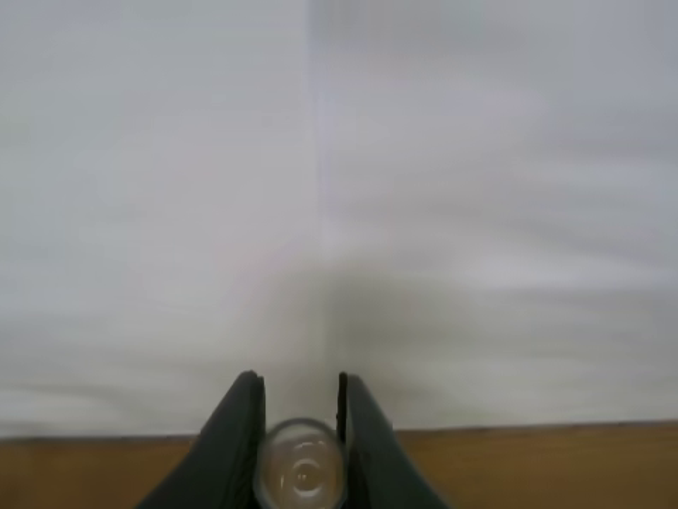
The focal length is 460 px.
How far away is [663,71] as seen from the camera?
0.280 metres

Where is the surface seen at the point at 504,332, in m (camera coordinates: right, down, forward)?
(0.148, 0.071, 0.428)

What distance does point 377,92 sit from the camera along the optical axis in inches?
10.98

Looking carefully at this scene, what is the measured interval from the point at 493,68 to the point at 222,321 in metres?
0.285

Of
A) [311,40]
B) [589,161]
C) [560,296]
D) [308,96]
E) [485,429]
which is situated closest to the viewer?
[311,40]

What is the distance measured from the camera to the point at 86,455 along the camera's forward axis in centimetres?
49.5

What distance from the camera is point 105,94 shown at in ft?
0.885

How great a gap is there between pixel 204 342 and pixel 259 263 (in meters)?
0.114

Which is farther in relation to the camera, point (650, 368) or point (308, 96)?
point (650, 368)

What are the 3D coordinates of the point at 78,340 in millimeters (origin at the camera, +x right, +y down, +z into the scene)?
(-244, 80, 411)

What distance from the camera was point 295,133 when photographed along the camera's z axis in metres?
0.294

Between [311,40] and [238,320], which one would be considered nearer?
[311,40]

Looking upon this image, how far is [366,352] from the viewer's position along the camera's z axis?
0.439m

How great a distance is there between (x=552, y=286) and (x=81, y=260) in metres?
0.381

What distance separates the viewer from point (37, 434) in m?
0.516

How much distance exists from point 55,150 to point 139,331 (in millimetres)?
182

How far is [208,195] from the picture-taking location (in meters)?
0.319
